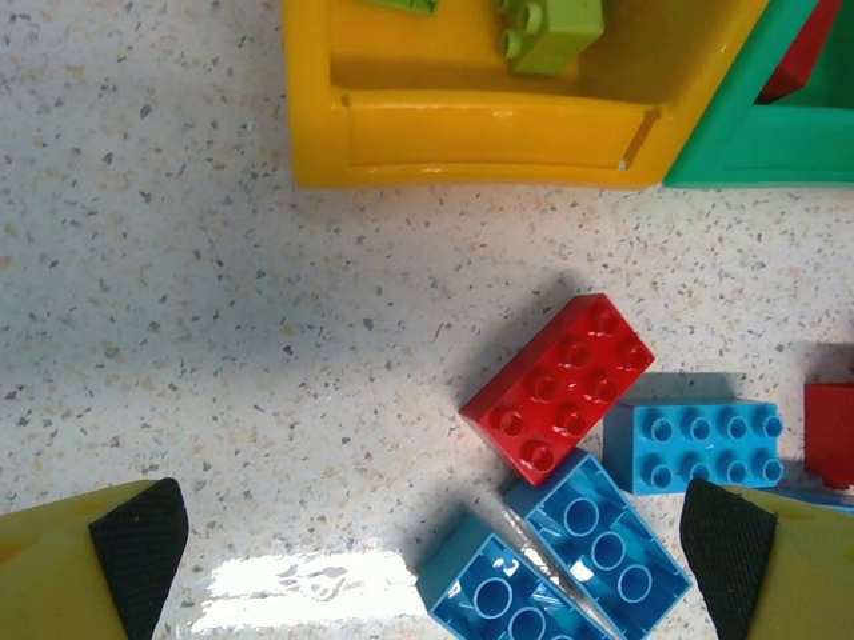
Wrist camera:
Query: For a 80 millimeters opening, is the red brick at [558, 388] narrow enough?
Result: yes
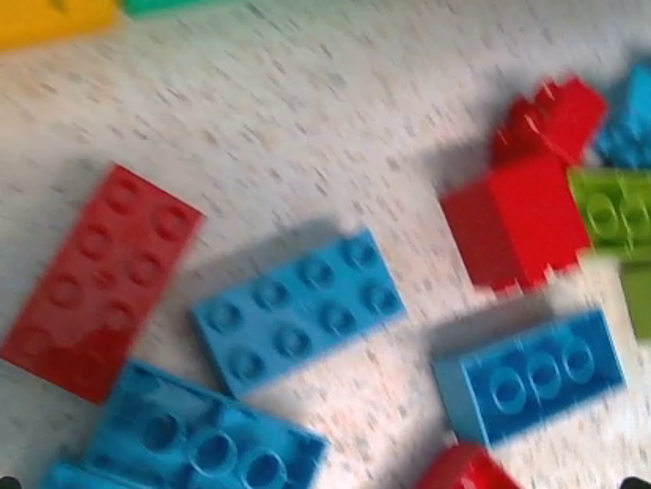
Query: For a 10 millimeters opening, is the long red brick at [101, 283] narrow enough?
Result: no
